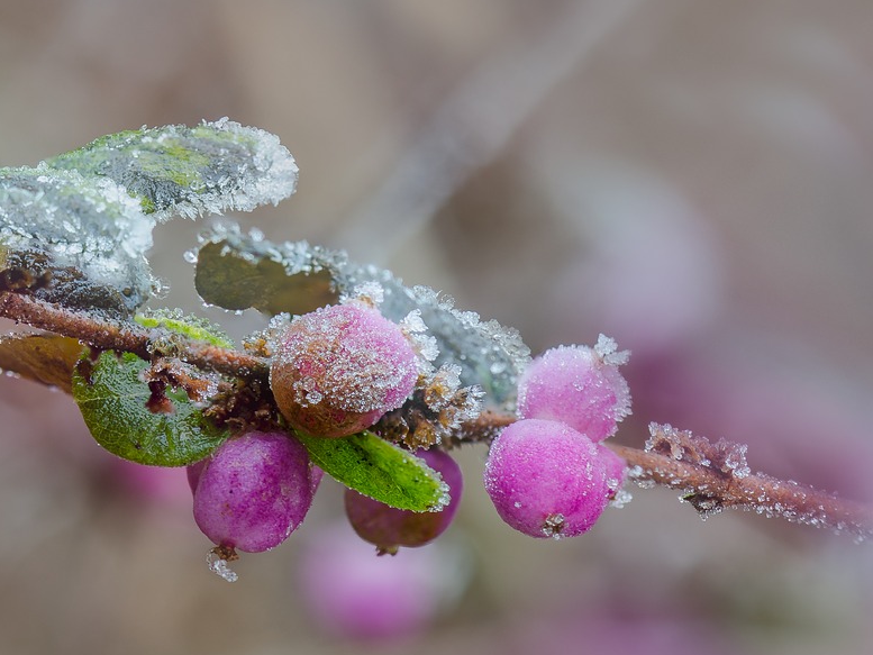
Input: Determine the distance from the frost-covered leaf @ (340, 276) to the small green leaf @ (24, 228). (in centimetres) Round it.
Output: 2
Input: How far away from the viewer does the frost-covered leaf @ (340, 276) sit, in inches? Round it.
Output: 2
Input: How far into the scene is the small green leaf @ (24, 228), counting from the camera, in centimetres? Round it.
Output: 4
